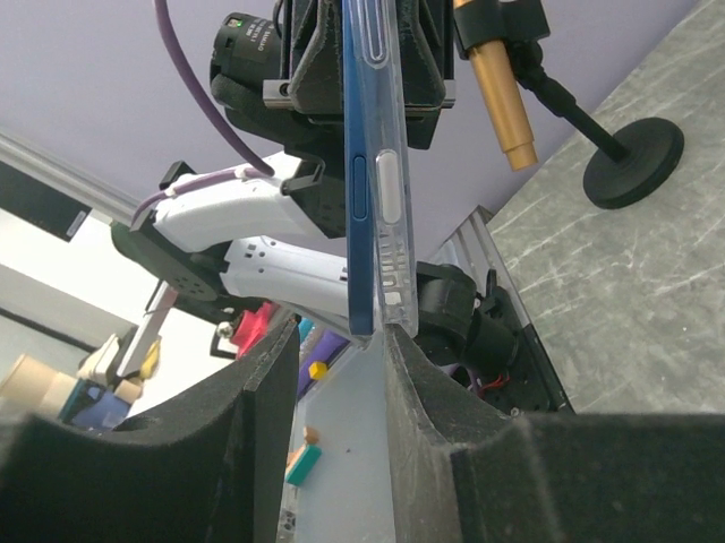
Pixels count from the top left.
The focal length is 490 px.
[request] What's the depth of pixel (30, 344) in this frame?
[reply] Approximately 2.810 metres.
[request] What's the 3D distance pixel (548, 325) to pixel (444, 475)?
[reply] Approximately 0.523 metres.
[request] depth check: pixel (548, 325) vs pixel (300, 393), which is farther
[reply] Pixel (300, 393).
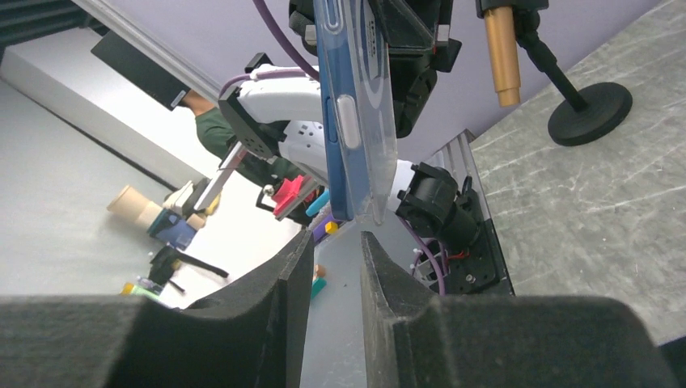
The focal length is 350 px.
[request] What's the depth of pixel (657, 152) in this frame?
[reply] Approximately 0.405 metres.
[request] What's the 3D distance pixel (657, 152) to pixel (284, 111)?
[reply] Approximately 0.440 metres.
[request] depth check: pixel (416, 288) vs pixel (418, 205), which is farther
[reply] Pixel (418, 205).
